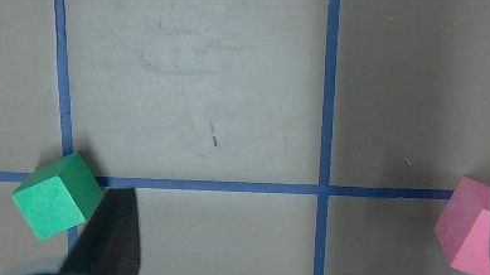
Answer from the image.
To aim straight at the green cube near column 58, row 197, how far up or down in the gripper frame should the gripper travel?
a: up 15 centimetres b: down 15 centimetres
Answer:
b
Sideways, where's the pink cube near column 465, row 222 compared to the fingertips?
a: left 14 centimetres b: right 14 centimetres
Answer:
b
Horizontally speaking, is the green cube near column 58, row 197 right of the tool tip?
a: No b: Yes
Answer:
a
Tell me the distance from the viewpoint to the green cube near column 58, row 197.
a: 51 centimetres b: 36 centimetres
Answer:
a
What vertical correction in the tool frame aligns the tool tip with the pink cube near column 465, row 222?
a: down 17 centimetres b: up 17 centimetres
Answer:
a
Along the approach axis, how far is the pink cube near column 465, row 222 ahead of the jaws?
a: 20 centimetres b: 31 centimetres
Answer:
b
